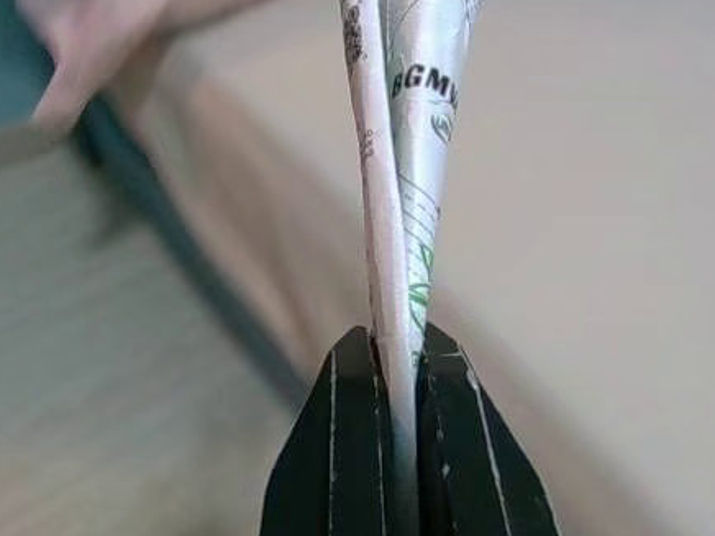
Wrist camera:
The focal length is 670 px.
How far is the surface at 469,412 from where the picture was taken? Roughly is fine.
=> 79 millimeters.
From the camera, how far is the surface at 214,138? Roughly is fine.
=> 514 millimeters.
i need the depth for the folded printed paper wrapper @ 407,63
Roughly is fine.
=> 111 millimeters.
